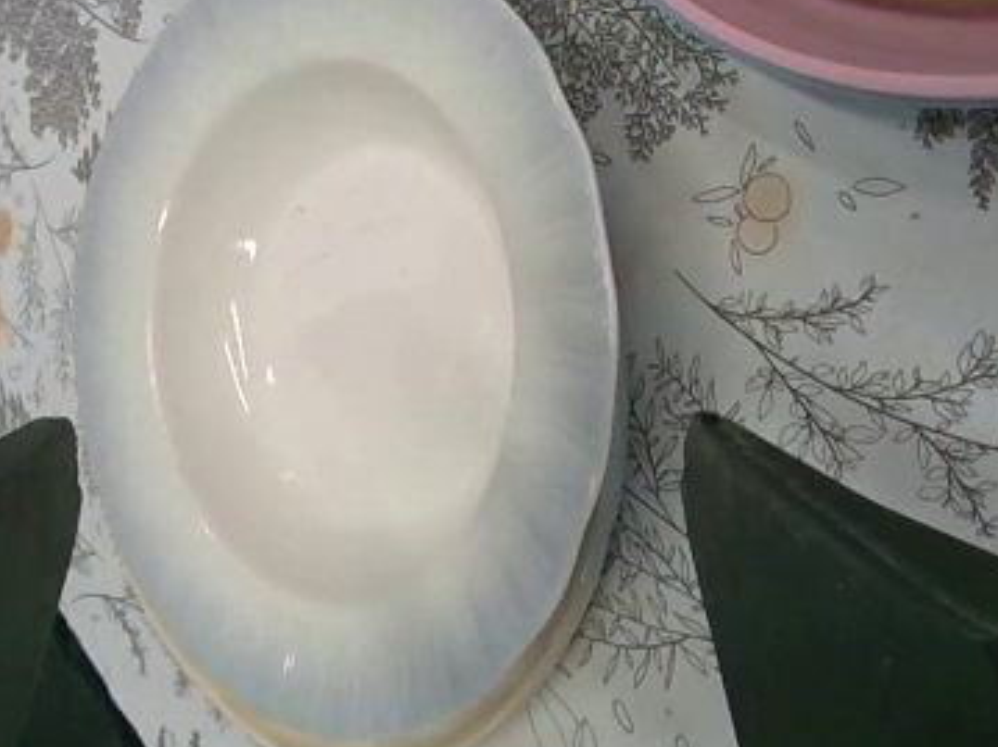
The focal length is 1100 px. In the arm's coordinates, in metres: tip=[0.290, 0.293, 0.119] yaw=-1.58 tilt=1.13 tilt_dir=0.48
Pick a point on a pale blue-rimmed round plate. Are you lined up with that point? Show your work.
Pale blue-rimmed round plate: pixel (337, 320)
Spot straight below the gripper: (613, 422)
Offset right in the picture ≈ -0.102 m
Offset up in the picture ≈ 0.020 m
Picture right, in the arm's axes = (cos(yaw), sin(yaw)) = (cos(-1.58), sin(-1.58)) = (-0.009, -1.000)
Picture up, in the arm's axes = (-sin(yaw), cos(yaw)) = (1.000, -0.009)
Move = offset right * picture right + offset up * picture up = -0.102 * (-0.009, -1.000) + 0.020 * (1.000, -0.009) = (0.021, 0.102) m
Target = tip + move = (0.290, 0.293) + (0.021, 0.102) = (0.311, 0.395) m
Length of the move = sqrt(0.021^2 + 0.102^2) = 0.104 m
Lined up (within 0.02 m)? 0.104 >= 0.02, so no
